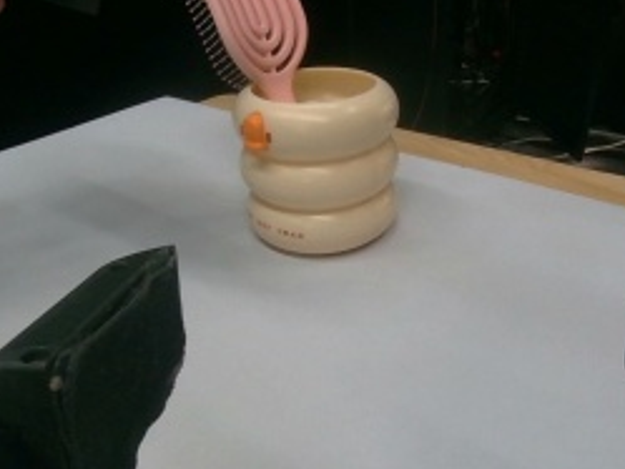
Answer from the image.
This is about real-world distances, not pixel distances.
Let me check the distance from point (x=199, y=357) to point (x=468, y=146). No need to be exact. approx. 365 millimeters
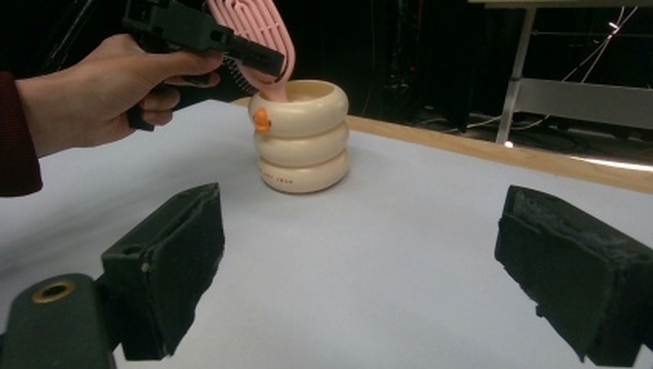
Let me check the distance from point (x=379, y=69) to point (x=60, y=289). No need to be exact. approx. 1716 millimeters
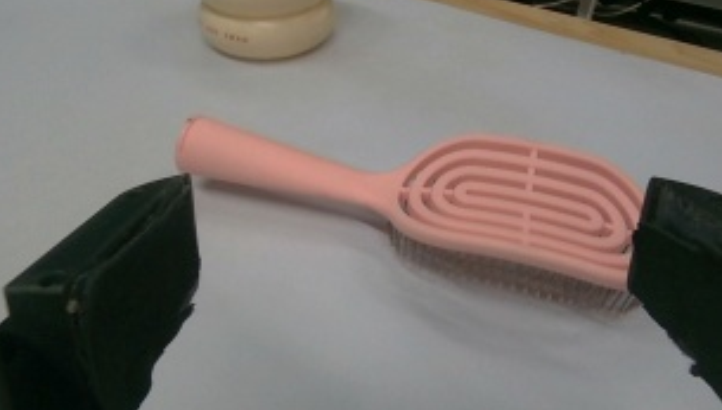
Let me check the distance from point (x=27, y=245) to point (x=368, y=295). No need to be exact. approx. 158 millimeters
